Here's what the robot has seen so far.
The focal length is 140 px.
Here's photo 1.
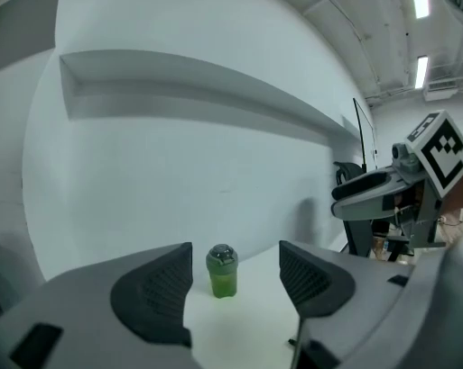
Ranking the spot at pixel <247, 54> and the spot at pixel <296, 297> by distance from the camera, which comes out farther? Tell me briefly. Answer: The spot at pixel <247, 54>.
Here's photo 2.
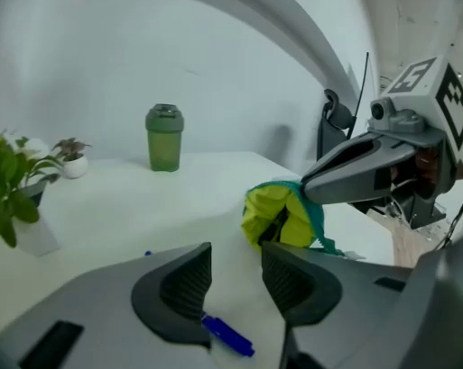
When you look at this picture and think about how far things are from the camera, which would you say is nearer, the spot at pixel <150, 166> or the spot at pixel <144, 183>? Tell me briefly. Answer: I'd say the spot at pixel <144, 183>.
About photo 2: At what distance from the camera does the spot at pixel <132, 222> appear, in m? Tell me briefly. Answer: Depth: 0.173 m.
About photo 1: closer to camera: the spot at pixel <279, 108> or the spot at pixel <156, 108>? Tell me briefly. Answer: Going with the spot at pixel <156, 108>.
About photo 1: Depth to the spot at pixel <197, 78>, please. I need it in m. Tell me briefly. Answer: 0.414 m.
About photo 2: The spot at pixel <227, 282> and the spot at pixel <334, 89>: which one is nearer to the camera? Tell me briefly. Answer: Should be the spot at pixel <227, 282>.
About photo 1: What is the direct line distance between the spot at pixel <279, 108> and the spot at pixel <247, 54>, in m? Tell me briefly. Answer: Straight line: 0.348 m.
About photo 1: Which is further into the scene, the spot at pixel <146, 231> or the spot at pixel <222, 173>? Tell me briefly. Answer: It would be the spot at pixel <222, 173>.
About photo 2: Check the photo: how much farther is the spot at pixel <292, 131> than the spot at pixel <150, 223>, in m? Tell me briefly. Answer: It's 0.659 m deeper.
